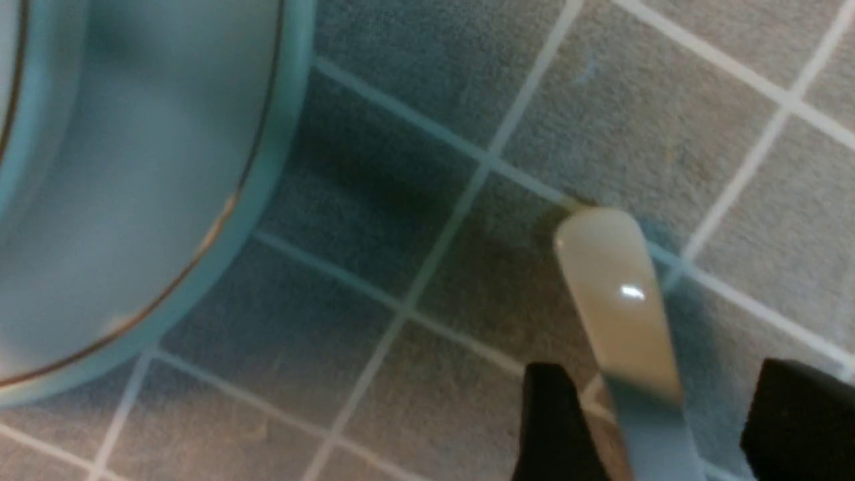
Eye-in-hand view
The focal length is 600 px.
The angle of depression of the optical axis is 74°.
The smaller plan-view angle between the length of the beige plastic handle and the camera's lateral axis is 68°.
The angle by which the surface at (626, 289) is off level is 3°.
